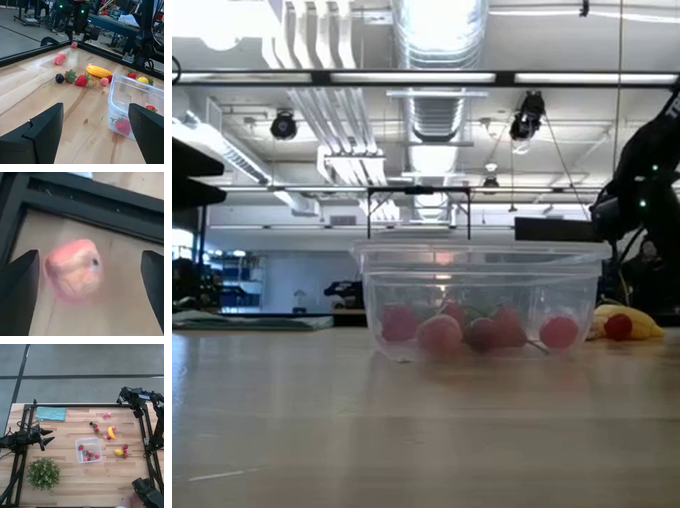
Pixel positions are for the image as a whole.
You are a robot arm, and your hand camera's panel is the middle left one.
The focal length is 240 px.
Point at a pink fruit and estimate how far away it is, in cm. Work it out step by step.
Position in the image: (73, 270)
Endpoints: (50, 283), (100, 257)
Span in pixels = √((100 − 50)² + (283 − 257)²) = 56 px
Physical span ≈ 2.8 cm
Distance from the camera = focal length × physical span / span in pixels = 240 × 2.8 / 56 = 12.0 cm
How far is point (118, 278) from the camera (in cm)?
12.8
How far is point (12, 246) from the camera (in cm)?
13.0
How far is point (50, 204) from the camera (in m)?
0.119
